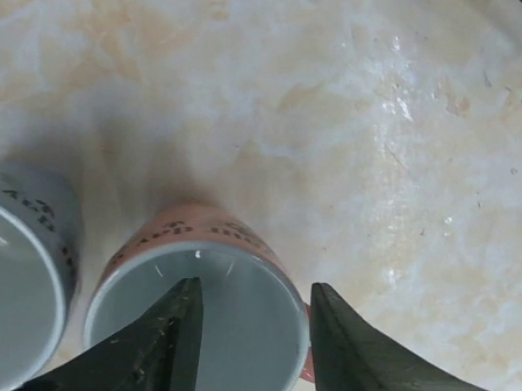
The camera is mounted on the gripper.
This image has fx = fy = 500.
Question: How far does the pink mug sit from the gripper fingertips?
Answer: 2.4 cm away.

